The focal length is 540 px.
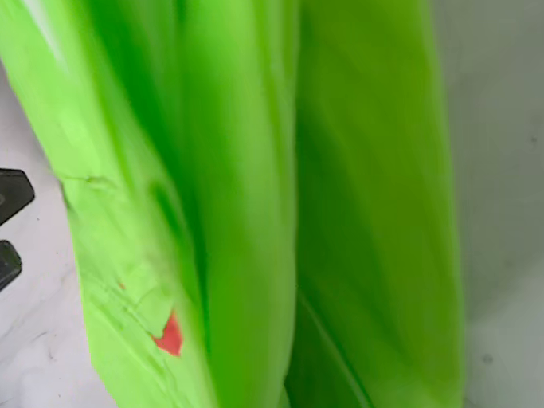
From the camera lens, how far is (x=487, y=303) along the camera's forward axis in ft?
0.416

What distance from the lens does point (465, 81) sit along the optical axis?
115 millimetres

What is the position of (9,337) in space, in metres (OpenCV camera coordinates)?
(-0.216, 0.100, 0.445)

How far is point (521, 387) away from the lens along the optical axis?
126 mm

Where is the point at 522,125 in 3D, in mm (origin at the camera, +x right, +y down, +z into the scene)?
(51, -15, 109)

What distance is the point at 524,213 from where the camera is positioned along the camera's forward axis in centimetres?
11.4

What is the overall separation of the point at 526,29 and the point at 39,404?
1.421 feet

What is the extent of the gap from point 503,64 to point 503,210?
0.096ft

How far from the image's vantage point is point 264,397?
3.13 inches

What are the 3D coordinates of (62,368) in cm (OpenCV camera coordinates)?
(-13.9, 10.0, 36.3)

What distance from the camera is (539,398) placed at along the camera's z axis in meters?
0.124

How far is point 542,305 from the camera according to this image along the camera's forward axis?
117 mm

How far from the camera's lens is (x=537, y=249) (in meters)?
0.115

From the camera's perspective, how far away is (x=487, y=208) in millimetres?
120
